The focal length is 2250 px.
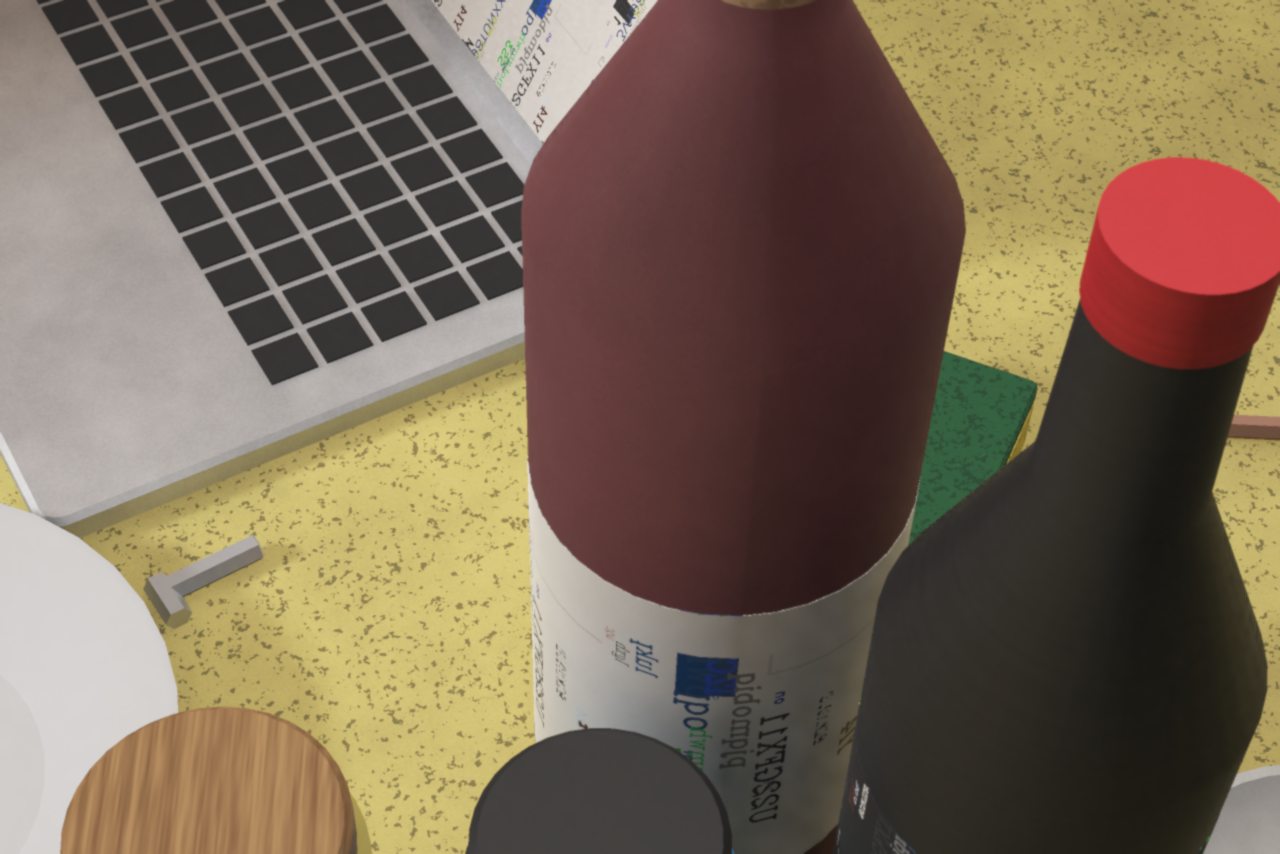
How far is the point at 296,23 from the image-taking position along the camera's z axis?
813mm

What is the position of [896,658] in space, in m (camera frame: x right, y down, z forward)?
(0.049, 0.044, 0.427)

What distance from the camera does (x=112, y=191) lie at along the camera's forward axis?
75.7 cm

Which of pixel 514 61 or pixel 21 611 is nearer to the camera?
pixel 21 611

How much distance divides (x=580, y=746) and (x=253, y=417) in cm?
23.9

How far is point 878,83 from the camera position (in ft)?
1.350

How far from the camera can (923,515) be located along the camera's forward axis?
0.656 m

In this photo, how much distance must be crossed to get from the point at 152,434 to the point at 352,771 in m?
0.132

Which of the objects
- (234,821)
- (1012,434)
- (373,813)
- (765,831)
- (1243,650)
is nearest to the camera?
(1243,650)

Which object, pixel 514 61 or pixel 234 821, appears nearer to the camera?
pixel 234 821

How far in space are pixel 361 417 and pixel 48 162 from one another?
0.511 feet

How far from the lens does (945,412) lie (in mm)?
681

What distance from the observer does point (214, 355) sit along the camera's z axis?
27.99 inches

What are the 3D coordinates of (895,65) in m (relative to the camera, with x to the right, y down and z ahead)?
(0.094, -0.133, 0.825)

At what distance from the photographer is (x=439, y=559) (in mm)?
677

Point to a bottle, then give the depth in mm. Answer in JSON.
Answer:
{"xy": [1088, 570], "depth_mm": 390}

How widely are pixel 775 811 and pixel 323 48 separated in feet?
1.233

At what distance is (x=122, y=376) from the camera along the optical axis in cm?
70.5
